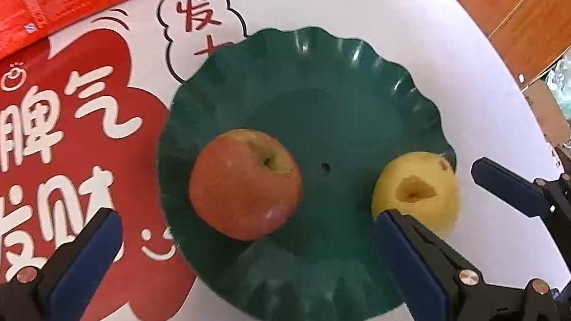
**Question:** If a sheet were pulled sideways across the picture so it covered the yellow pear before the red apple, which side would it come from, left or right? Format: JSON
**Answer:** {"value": "right"}

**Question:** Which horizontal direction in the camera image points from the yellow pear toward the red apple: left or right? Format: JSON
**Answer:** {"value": "left"}

